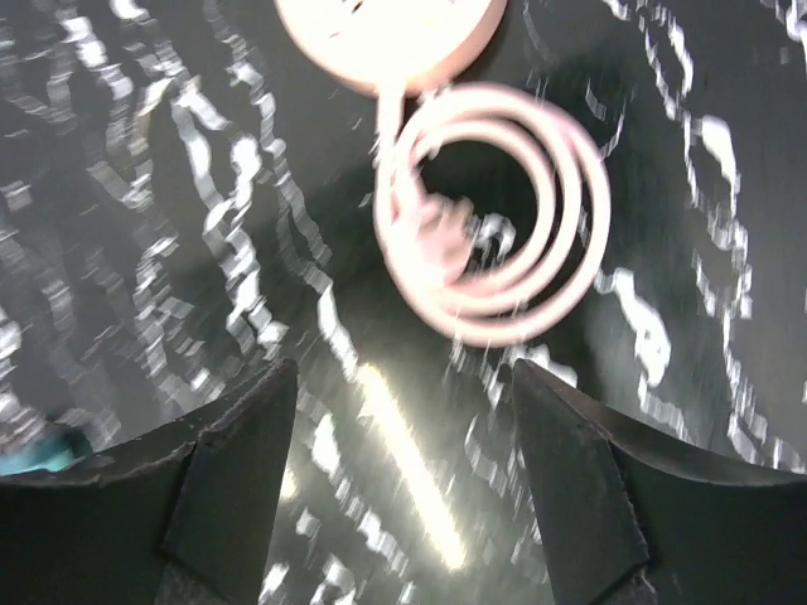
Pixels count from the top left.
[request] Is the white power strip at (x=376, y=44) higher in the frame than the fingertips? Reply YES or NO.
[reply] YES.
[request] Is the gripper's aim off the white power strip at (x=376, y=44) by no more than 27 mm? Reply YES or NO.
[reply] NO.
